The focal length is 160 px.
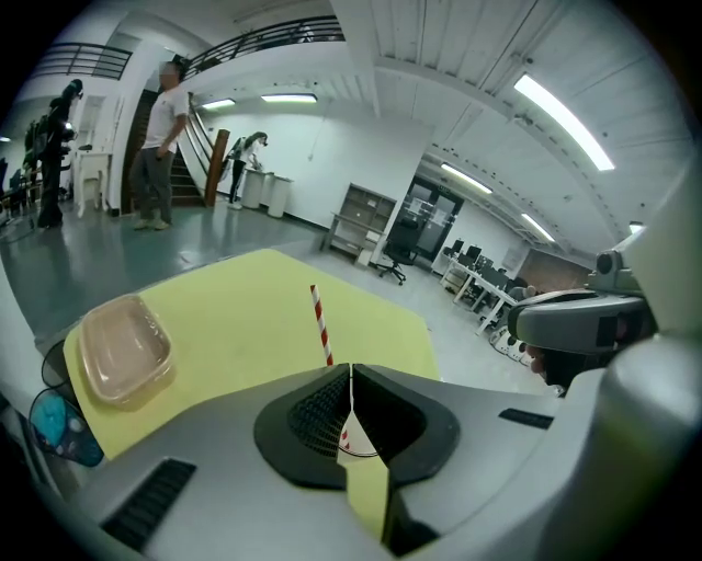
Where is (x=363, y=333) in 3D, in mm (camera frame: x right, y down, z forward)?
(33, 127, 393)

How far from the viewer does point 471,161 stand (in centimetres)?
254.6

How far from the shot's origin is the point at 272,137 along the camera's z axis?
8.828ft

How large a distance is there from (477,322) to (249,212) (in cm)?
477.9

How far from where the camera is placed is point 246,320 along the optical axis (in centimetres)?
29.5

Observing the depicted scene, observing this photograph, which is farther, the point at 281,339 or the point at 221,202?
the point at 221,202

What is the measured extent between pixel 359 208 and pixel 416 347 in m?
2.816

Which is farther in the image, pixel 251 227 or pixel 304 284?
pixel 251 227

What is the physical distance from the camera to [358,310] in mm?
467

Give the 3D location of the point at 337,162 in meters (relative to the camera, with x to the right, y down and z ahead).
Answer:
(-0.234, -2.210, 2.696)

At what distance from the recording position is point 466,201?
3.977 m

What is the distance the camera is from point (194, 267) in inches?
35.36

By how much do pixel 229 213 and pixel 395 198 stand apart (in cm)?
281.3

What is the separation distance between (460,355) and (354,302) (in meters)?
1.863

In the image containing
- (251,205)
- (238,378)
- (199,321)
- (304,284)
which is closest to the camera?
(238,378)

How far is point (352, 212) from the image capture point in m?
2.848

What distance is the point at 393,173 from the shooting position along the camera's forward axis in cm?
258.6

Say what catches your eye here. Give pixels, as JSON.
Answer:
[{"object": "straw", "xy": [320, 325]}, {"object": "cup", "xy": [353, 434]}]
